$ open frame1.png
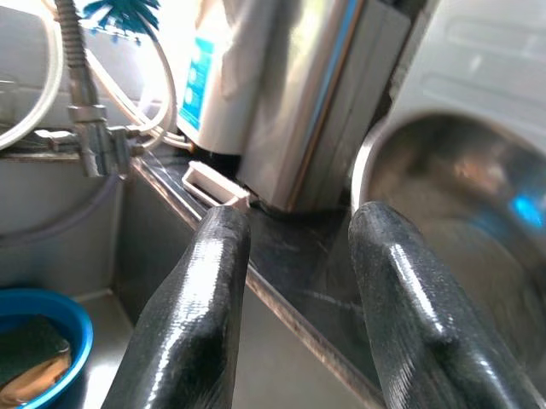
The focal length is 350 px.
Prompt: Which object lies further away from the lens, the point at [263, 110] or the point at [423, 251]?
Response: the point at [263, 110]

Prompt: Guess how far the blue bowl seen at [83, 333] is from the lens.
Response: 375 millimeters

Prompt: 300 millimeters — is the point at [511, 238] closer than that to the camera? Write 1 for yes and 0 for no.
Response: 1

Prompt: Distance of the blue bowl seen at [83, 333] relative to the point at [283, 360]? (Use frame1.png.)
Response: 257 millimeters

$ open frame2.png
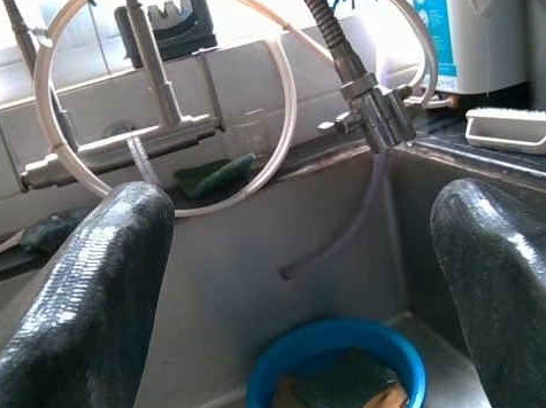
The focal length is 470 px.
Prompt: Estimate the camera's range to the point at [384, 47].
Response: 472 millimeters

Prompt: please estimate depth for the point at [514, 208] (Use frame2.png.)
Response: 81 millimeters

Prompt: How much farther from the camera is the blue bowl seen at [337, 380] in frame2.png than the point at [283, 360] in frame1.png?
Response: 200 millimeters

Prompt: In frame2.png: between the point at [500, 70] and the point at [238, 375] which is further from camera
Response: the point at [238, 375]

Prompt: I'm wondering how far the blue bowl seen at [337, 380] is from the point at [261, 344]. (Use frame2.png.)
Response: 86 millimeters

